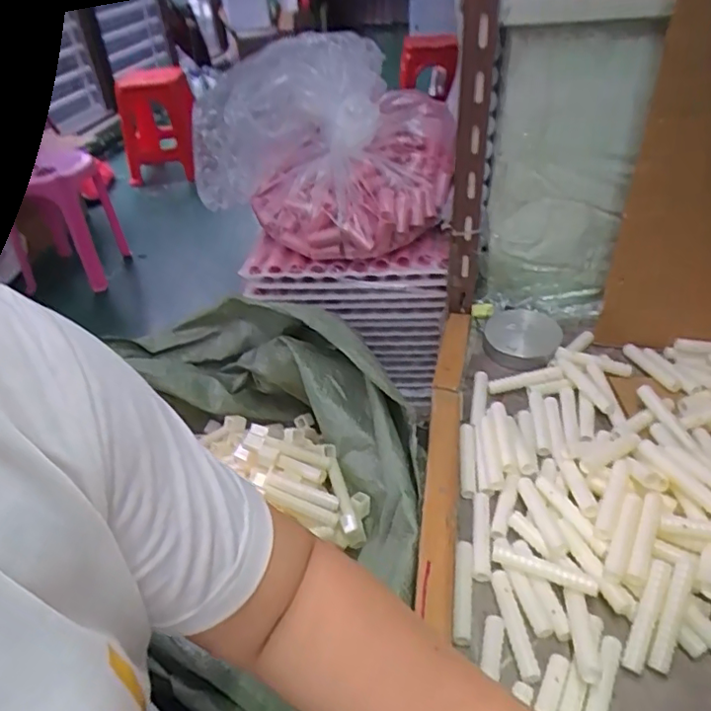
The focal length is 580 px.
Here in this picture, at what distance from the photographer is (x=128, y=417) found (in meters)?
0.255

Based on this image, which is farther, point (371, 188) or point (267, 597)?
point (371, 188)

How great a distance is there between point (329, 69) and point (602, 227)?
0.431 metres

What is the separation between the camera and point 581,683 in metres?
0.389

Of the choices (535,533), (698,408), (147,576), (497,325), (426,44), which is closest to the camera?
(147,576)

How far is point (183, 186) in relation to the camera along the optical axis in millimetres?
2693

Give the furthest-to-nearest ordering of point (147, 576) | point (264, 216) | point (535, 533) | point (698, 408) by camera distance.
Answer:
point (264, 216)
point (698, 408)
point (535, 533)
point (147, 576)

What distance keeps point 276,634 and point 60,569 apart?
0.150 m

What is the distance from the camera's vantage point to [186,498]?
0.285 metres

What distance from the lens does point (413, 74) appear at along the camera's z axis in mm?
2650

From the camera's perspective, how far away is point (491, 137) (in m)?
0.705

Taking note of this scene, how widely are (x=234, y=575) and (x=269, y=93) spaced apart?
2.360 feet

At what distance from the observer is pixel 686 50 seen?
431 millimetres

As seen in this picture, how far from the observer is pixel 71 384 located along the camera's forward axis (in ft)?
0.760

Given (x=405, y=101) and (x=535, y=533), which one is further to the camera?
(x=405, y=101)

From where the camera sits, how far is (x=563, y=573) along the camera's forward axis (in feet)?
1.452

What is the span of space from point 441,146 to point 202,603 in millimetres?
653

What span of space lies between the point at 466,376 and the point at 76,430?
496 mm

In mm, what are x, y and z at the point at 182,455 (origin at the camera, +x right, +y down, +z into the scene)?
(-86, 49, 287)

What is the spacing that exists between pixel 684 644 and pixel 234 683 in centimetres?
32.4

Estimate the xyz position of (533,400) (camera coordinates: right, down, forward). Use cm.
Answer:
(18.9, 4.8, 61.7)

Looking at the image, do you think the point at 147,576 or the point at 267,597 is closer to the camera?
the point at 147,576

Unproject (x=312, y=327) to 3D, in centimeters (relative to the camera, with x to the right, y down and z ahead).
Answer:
(-4.9, -3.2, 66.8)
